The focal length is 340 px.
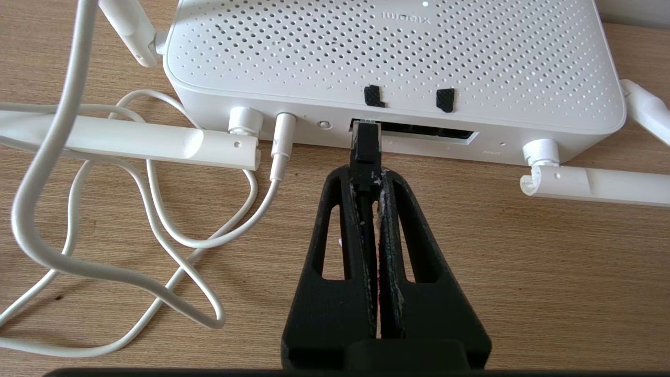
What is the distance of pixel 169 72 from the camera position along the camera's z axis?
0.133 meters

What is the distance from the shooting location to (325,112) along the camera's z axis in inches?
5.49

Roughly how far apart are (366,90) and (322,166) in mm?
42

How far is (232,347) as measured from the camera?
133 mm

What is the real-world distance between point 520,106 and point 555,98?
0.69 inches

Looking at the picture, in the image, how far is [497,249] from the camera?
157 mm

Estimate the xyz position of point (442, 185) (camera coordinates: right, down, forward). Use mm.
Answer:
(52, -3, 165)

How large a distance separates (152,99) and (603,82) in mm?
209

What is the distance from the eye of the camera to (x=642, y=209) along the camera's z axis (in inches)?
6.79

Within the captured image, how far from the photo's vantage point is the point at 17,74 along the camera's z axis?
0.164 meters

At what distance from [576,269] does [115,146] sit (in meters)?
0.204

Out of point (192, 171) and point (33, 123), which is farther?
point (192, 171)

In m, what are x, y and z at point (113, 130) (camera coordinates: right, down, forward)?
(-0.084, -0.023, 0.129)

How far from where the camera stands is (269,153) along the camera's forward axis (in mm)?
164

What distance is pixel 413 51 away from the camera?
14.6 centimetres

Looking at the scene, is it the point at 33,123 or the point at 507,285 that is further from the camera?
the point at 507,285

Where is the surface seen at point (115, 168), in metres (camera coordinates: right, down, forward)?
(-0.097, -0.011, 0.152)

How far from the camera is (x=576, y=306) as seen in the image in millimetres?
152

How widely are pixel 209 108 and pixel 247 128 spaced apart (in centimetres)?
2.0

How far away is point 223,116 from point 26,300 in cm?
10.0
